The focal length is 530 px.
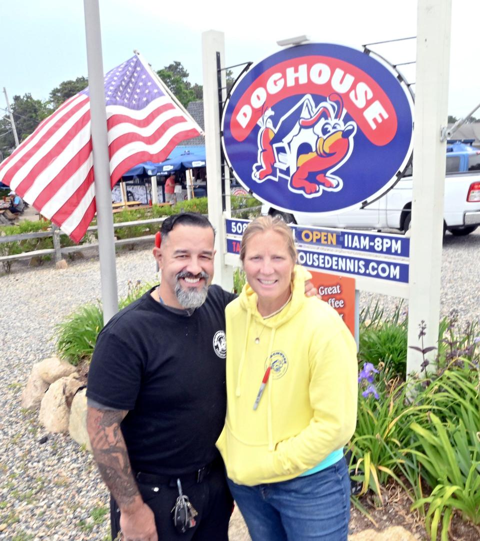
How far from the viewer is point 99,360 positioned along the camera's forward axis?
1810 millimetres

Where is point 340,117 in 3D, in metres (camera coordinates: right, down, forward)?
(0.70, -1.06, 3.64)

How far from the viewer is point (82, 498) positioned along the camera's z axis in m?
3.46

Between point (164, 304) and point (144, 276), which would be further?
point (144, 276)

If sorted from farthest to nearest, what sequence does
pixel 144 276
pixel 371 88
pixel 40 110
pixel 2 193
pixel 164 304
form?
pixel 40 110 > pixel 2 193 > pixel 144 276 > pixel 371 88 > pixel 164 304

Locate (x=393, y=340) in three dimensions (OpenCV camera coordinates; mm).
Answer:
(1199, 546, 4102)

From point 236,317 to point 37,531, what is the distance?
2.18 meters

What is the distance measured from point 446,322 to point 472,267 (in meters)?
5.83

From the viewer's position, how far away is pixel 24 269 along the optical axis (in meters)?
11.4

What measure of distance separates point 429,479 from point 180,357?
170 cm

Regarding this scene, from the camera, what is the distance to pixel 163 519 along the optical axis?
1985 mm

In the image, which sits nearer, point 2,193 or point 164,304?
point 164,304

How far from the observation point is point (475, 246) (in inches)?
443

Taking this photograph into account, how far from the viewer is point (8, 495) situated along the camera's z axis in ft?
11.6

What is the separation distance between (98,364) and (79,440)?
265cm

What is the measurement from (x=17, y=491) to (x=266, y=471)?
8.34 ft

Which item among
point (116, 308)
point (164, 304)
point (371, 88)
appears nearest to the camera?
point (164, 304)

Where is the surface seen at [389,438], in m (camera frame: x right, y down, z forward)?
(0.83, 0.94, 2.93)

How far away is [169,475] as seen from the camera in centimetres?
200

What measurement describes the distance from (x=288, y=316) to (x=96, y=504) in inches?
92.2

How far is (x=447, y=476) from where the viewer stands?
8.69 feet

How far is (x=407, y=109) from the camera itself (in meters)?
3.26
